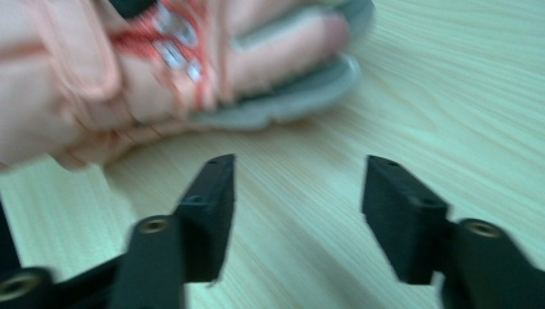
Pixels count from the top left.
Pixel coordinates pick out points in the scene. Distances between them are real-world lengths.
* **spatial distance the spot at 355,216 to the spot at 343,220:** 0.7 cm
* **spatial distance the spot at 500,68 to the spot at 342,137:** 12.3 cm
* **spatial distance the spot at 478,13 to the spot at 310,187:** 20.5 cm
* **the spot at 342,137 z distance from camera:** 18.3 cm
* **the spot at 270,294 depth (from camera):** 14.0 cm
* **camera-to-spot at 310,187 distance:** 16.8 cm
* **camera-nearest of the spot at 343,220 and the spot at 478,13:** the spot at 343,220
